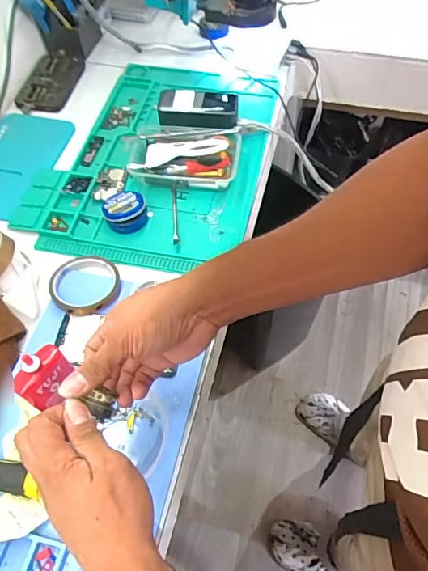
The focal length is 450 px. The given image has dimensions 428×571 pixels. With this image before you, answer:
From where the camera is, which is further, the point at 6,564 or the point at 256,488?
the point at 256,488

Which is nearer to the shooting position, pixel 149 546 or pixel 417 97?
pixel 149 546

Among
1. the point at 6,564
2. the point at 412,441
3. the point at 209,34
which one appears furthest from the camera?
the point at 209,34

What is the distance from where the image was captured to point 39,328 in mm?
576

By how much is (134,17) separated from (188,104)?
33.0cm

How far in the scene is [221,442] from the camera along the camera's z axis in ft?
4.113

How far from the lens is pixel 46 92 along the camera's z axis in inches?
31.14

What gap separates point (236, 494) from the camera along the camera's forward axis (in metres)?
1.192

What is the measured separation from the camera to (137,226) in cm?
66.1

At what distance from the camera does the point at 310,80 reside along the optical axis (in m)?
0.902

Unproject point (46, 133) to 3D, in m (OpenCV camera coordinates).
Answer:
(-0.279, -0.252, 0.757)

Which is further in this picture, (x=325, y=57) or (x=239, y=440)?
(x=239, y=440)

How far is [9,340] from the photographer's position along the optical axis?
540 mm

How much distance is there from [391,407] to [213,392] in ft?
3.287

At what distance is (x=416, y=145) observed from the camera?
12.94 inches

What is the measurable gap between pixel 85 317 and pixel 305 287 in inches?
12.67

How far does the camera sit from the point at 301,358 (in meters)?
1.351

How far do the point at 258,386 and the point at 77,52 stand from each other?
958 mm

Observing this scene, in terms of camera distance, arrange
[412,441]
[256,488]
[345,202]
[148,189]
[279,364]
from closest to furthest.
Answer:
[412,441] < [345,202] < [148,189] < [256,488] < [279,364]

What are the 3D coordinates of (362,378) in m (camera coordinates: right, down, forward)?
(0.445, 0.278, 1.352)

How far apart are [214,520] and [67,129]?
3.168 ft

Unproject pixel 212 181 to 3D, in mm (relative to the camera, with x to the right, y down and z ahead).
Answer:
(-2, -154, 673)

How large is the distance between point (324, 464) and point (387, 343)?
0.408 m
